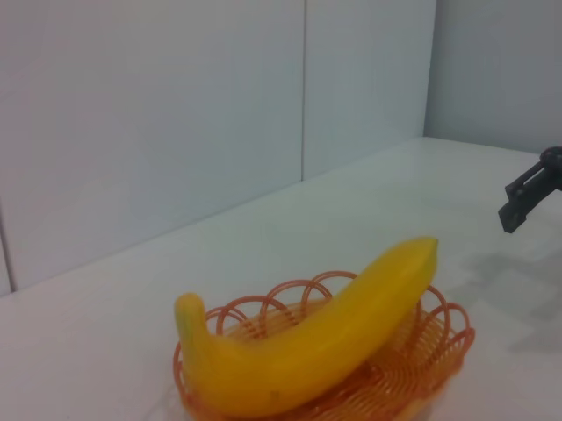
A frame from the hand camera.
1. please estimate depth for the spot at pixel (261, 280)
around 17.8 inches
2. Range to the spot at pixel (399, 51)?
around 32.2 inches
3. How far from the camera would you say the spot at pixel (162, 62) is?
around 18.8 inches
4. From where this photo was taken, how far away is the spot at pixel (16, 39)?
around 14.9 inches
5. Can you see whether the spot at pixel (231, 234) or the spot at pixel (134, 92) is farther from the camera?
the spot at pixel (231, 234)
6. I'd like to know the distance between the spot at pixel (399, 51) and the spot at pixel (261, 280).
around 20.3 inches
7. Please tell me the depth of the spot at pixel (135, 34) as seen from the camera.
around 17.8 inches
